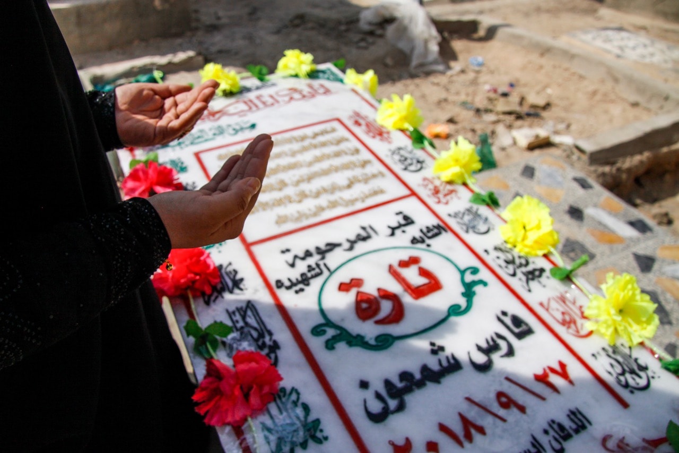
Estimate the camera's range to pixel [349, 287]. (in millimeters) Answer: 1084 mm from the camera.
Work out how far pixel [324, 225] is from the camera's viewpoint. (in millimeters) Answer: It's roughly 1209 mm from the lens.
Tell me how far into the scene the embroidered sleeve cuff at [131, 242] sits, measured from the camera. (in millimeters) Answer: That's 670 mm.
